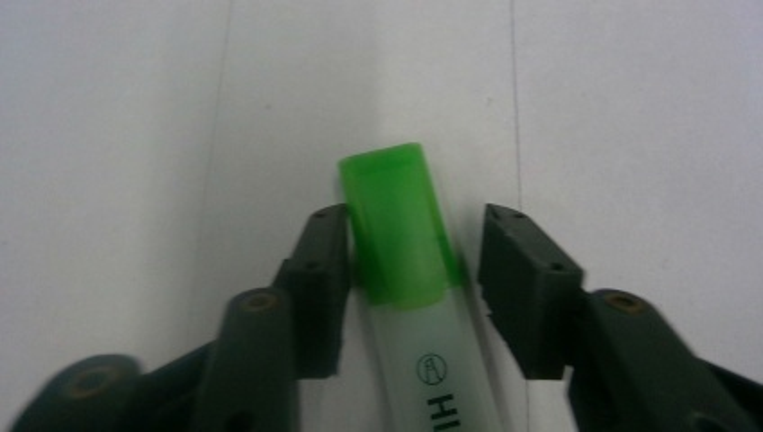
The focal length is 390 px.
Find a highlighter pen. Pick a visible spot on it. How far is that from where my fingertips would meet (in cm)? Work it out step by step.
Where the fingertips would meet: pixel (411, 238), depth ≈ 11.2 cm
Highlighter pen: pixel (427, 348), depth ≈ 9.0 cm
Ahead = object depth − fingertip depth = 9.0 − 11.2 = -2.2 cm
Right of the fingertips ≈ 0.2 cm
Down from the fingertips ≈ 2.4 cm
Straight-line distance = √(ahead² + right² + down²) = √((-2.2)² + 0.2² + 2.4²) = 3.3 cm
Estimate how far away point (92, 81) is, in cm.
11.9
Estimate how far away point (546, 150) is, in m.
0.116
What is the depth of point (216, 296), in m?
0.107
